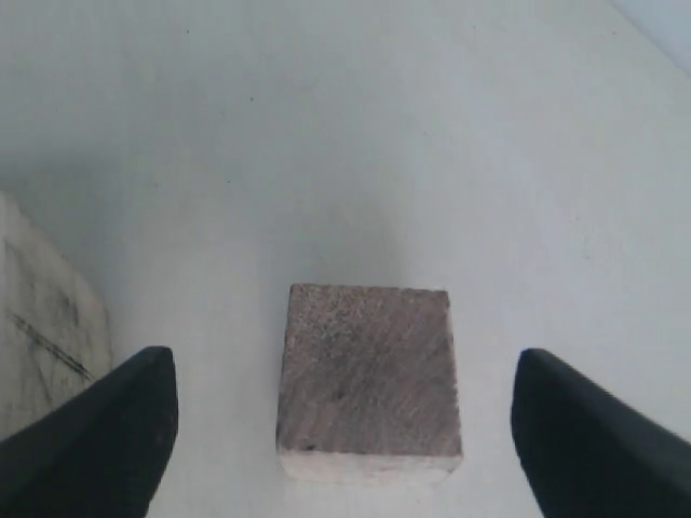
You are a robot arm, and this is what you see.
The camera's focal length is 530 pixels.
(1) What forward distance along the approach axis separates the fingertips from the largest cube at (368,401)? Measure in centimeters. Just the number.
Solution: 1.6
